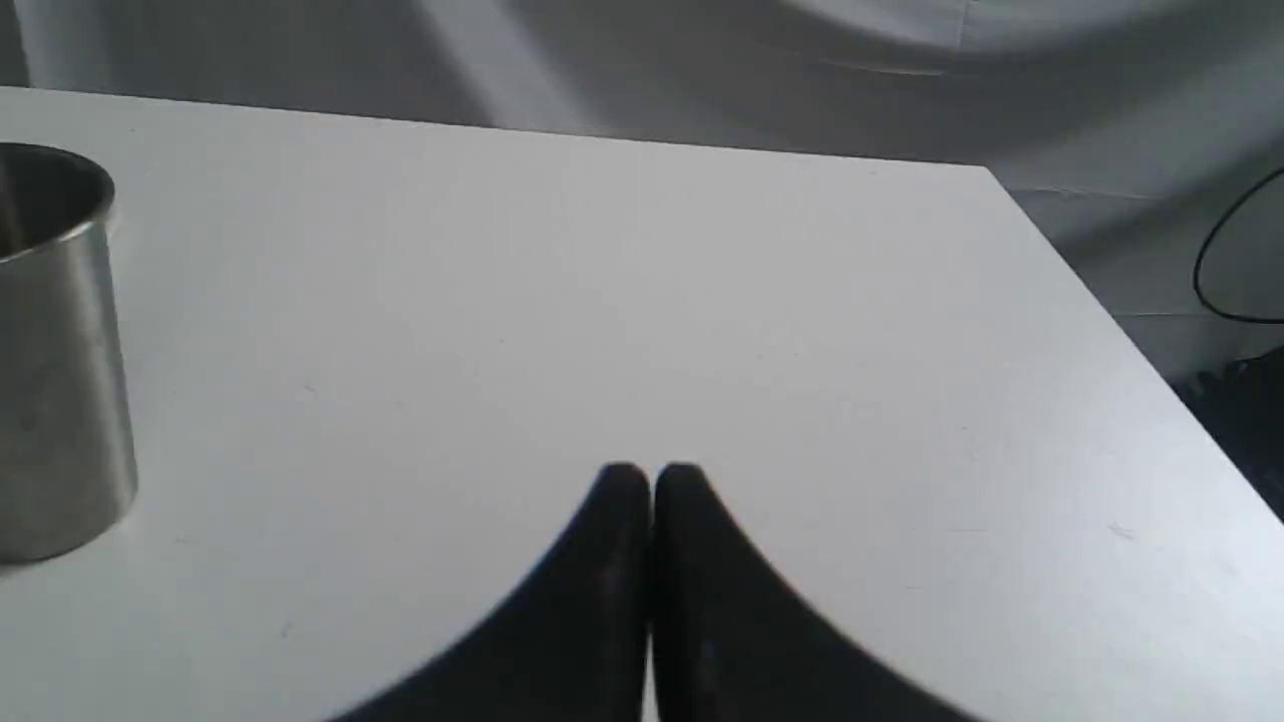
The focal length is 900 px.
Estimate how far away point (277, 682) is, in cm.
28.5
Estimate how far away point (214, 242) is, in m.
0.492
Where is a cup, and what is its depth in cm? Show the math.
Position in the image: (56, 351)
Opposite edges: (68, 151), (68, 552)
Size in pixels = 552 − 151 = 401 px
Physical size ≈ 14.0 cm
Distance = focal length × physical size ÷ size in pixels = 900 × 14.0 ÷ 401 = 31.4 cm
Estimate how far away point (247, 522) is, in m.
0.335
